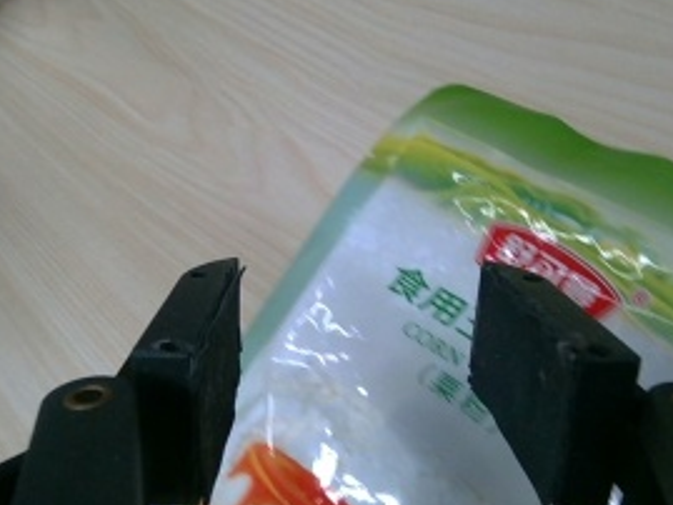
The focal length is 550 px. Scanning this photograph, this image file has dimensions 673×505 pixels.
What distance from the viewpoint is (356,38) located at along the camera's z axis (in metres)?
0.24

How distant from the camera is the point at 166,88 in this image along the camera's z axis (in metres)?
0.25

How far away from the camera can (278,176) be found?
0.712 feet

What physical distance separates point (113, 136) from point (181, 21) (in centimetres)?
7.0

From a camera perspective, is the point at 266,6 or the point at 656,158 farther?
the point at 266,6

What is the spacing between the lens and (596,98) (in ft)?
0.66

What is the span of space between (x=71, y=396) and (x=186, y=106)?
0.658 ft

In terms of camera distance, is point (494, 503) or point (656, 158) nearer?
point (494, 503)

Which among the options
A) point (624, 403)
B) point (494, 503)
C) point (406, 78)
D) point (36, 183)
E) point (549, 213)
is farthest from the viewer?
point (36, 183)

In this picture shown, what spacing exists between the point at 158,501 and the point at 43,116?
249mm

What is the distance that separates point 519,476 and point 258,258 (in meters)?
0.12

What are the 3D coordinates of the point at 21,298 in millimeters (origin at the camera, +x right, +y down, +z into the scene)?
(-133, 20, 221)

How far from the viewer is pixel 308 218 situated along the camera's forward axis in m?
0.21

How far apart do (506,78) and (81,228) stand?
0.18 meters

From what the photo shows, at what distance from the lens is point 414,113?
202 millimetres

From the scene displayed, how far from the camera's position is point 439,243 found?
16.4 cm

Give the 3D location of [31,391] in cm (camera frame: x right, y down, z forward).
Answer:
(-11.8, 5.4, 20.2)

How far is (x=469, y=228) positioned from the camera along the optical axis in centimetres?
16.6

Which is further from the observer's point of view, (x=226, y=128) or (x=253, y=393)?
(x=226, y=128)

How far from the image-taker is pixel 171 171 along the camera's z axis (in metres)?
0.23

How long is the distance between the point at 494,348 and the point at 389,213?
83 mm

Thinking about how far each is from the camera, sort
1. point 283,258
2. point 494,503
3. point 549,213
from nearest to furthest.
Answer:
point 494,503, point 549,213, point 283,258

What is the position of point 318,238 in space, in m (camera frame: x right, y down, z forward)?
(-0.006, -0.004, 0.176)
